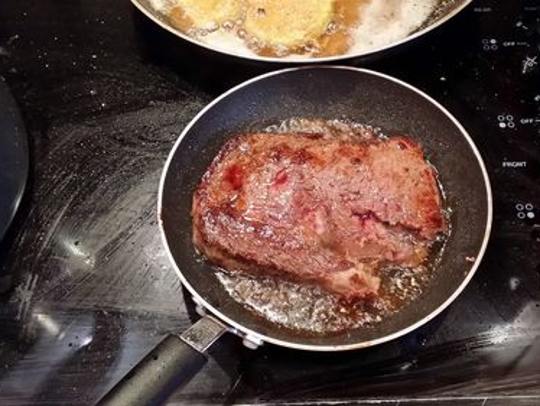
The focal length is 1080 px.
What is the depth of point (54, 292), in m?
0.77
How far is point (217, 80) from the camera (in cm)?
87.5
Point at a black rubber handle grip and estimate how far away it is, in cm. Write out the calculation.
Location: (156, 374)
Edges: (101, 405), (197, 350)
Size in pixels = sqrt((197 - 101)**2 + (405 - 350)**2) = 111 px
Physical size ~ 6.8 cm
Distance from the camera = focal length * physical size / size in pixels = 1080 * 6.8 / 111 = 66.2 cm
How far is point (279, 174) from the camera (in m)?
0.77
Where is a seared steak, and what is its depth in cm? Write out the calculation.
Location: (316, 208)
Edges: (192, 208), (441, 214)
Size in pixels = sqrt((441 - 192)**2 + (214 - 208)**2) = 249 px
Physical size ~ 17.5 cm
Distance from the camera = focal length * physical size / size in pixels = 1080 * 17.5 / 249 = 75.9 cm
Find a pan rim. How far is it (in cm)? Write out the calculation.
Location: (299, 346)
Edges: (160, 230), (493, 216)
Size in pixels = sqrt((493 - 160)**2 + (230 - 216)**2) = 333 px
Physical size ~ 21.6 cm
Distance from the camera = focal length * physical size / size in pixels = 1080 * 21.6 / 333 = 70.1 cm
